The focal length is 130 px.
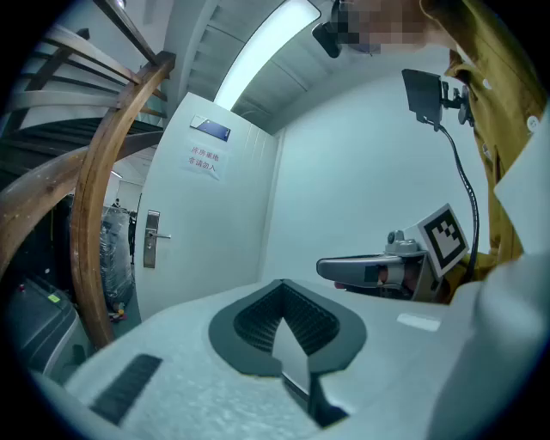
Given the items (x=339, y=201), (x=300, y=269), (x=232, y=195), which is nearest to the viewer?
(x=339, y=201)

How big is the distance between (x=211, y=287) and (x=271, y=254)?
0.484 meters

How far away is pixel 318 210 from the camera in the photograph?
729 mm

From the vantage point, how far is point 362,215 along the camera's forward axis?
1.821 ft

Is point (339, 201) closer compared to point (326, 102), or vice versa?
point (339, 201)

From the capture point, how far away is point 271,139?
1067mm

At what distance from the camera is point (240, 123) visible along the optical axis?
87.1cm

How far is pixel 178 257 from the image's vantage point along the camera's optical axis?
2.170 ft

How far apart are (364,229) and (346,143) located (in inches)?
19.76

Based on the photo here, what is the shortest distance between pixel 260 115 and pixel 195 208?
1.341 m

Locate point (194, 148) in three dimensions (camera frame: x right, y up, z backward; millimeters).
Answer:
(-528, 452, -691)

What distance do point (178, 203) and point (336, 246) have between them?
0.922m

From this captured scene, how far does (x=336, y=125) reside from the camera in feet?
2.315

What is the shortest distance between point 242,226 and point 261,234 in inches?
7.10

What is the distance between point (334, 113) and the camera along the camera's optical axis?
28.39 inches

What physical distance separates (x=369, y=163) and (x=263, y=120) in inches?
54.42

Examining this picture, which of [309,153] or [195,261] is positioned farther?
[309,153]

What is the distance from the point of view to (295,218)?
32.99 inches

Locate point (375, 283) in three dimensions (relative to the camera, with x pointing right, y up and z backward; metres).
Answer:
(0.103, -0.067, -0.107)

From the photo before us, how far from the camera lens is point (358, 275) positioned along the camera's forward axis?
0.400ft

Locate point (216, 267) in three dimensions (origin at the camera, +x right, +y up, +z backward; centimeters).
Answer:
(-41.6, -33.7, -80.9)

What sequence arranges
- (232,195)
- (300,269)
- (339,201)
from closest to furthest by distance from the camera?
1. (339,201)
2. (300,269)
3. (232,195)

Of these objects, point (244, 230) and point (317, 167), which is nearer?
point (317, 167)
